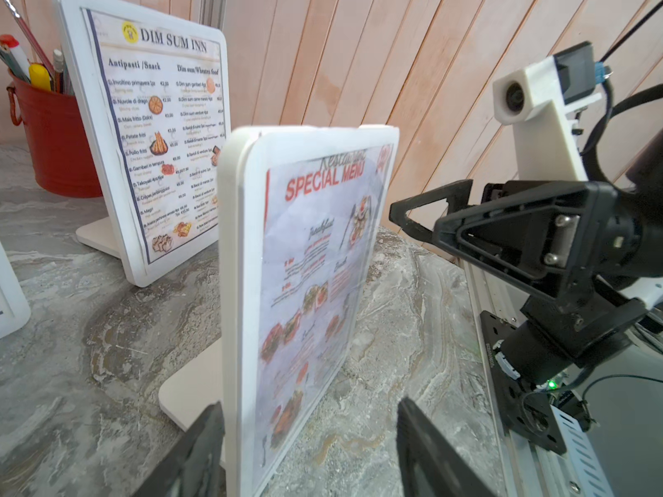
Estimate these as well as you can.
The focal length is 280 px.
**Is distance camera to the red bucket near <56, 142> smaller than 22 centimetres?
[A] Yes [B] No**
[B]

**Which is the far one, the point at <556, 38> or the point at <86, 292>?
[A] the point at <86, 292> [B] the point at <556, 38>**
[B]

**Give me the range from the camera to the point at <134, 126>.
[A] 14.4 centimetres [B] 9.2 centimetres [C] 22.3 centimetres**
[C]

**Tell me which of the point at <214, 465> and the point at <104, 323> is more distant from the lens.
[A] the point at <214, 465> [B] the point at <104, 323>**
[B]

**the depth at the point at <271, 256>?
[A] 2.9 centimetres [B] 10.5 centimetres [C] 5.5 centimetres [D] 1.5 centimetres**
[B]

**Does the gap between the lens and the point at <381, 15> exceed 40 centimetres?
[A] No [B] Yes**
[B]

**So how far is the red bucket near <56, 142> from the point at <86, 292>?
[A] 9.1 centimetres [B] 17.2 centimetres**
[B]

